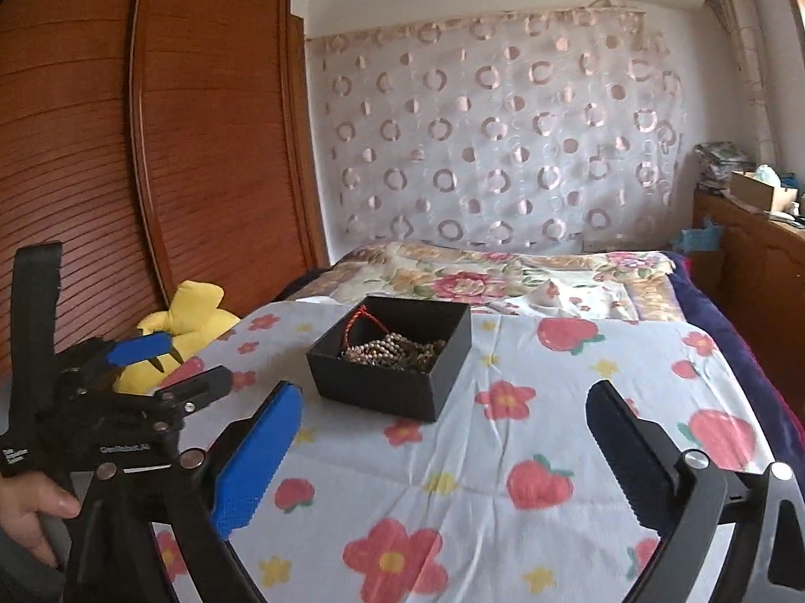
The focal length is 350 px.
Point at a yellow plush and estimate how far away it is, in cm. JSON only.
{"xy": [193, 318], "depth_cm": 64.2}
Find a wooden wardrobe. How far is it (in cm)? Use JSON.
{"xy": [209, 191], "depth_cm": 88.0}
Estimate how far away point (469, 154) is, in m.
2.009
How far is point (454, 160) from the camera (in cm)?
204.1
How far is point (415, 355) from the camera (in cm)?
35.3
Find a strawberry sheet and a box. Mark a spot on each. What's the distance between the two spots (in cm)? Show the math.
Strawberry sheet: at (488, 524), depth ≈ 19.5 cm
Box: at (412, 395), depth ≈ 28.3 cm
Offset across the image ≈ 8.8 cm
Depth offset = 28.3 − 19.5 = 8.8 cm
Distance = √(offset across the image² + depth offset²) = √(8.8² + 8.8²) = 12.4 cm
